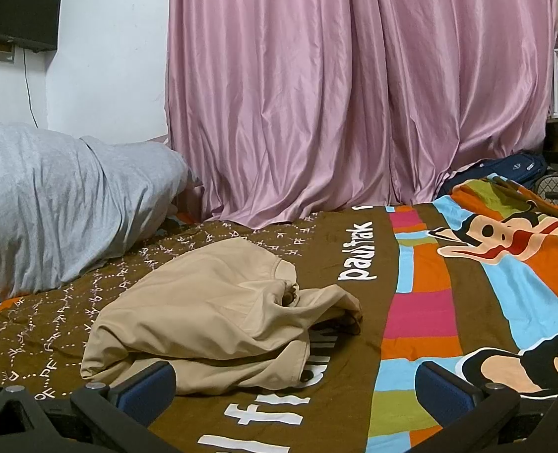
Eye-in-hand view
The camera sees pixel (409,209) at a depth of 1093 millimeters.
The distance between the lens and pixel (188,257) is 530 millimeters.
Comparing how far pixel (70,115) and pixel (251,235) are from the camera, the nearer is pixel (251,235).
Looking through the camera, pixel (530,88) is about 1242 millimeters away.
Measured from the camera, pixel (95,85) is 1644 millimeters away.
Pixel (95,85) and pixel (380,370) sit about 1890 millimeters from each other.
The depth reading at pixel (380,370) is 329 millimeters.
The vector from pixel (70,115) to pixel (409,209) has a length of 1716 millimeters.
